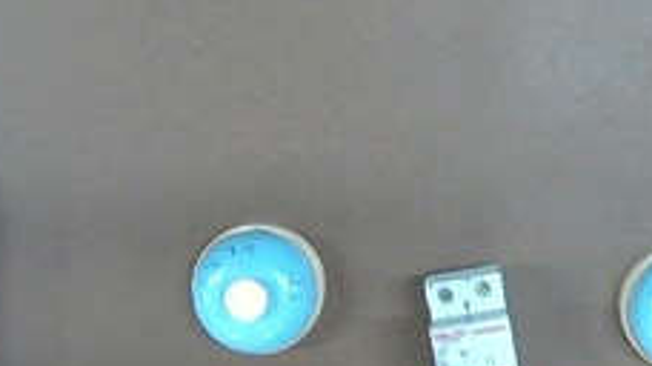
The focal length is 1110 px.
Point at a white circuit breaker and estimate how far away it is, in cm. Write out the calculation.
Location: (470, 318)
Edges: (437, 361), (513, 347)
Size in the image = sqrt((513 - 437)^2 + (361 - 347)^2) = 77 px
Actual size ≈ 3.4 cm
Depth = focal length * actual size / size in the image = 1110 * 3.4 / 77 = 49.0 cm
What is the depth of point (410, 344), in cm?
55.8
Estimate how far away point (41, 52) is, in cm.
54.0
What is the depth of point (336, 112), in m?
0.54
